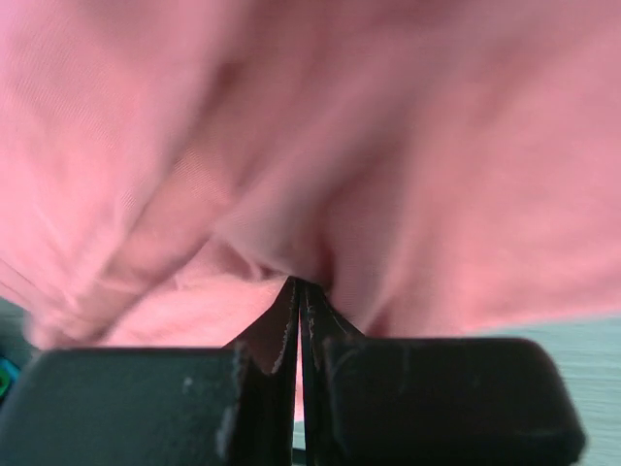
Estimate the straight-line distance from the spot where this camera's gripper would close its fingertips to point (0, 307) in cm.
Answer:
22.4

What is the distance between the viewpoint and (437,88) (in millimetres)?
95

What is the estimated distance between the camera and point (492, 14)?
3.19 inches

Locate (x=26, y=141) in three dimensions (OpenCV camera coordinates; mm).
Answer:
(-100, -33, 132)

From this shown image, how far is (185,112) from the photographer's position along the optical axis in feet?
0.374

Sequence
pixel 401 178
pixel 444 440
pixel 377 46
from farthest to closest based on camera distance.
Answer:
pixel 401 178 → pixel 377 46 → pixel 444 440

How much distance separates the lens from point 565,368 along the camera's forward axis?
0.487 feet

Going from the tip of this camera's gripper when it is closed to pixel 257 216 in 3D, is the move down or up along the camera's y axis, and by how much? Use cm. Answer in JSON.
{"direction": "up", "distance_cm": 2.4}

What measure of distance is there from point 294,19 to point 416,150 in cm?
4.7

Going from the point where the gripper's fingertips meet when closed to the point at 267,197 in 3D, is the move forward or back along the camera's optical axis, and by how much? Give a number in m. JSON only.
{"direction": "back", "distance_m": 0.026}

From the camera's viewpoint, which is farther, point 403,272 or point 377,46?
point 403,272

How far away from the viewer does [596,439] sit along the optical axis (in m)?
0.179

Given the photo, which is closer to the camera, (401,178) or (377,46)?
(377,46)

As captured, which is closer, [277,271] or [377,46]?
[377,46]

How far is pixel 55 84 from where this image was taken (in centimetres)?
11.8

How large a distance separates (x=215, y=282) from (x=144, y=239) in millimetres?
32

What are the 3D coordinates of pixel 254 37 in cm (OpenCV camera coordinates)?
(-1.5, -5.1, 9.7)

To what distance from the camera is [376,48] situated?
9.2 cm

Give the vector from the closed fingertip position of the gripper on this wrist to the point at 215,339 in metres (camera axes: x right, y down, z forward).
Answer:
(-0.041, 0.030, 0.027)

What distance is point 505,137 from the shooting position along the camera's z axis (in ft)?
0.331

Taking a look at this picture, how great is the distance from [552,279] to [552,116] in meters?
0.052

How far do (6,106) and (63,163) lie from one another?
0.024 m

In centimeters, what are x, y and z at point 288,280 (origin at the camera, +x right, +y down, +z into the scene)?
(-0.8, 1.7, 14.2)

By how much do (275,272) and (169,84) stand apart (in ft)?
0.230

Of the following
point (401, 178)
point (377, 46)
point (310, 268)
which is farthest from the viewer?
point (310, 268)

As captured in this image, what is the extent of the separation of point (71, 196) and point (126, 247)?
0.089ft

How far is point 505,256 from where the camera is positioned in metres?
0.117
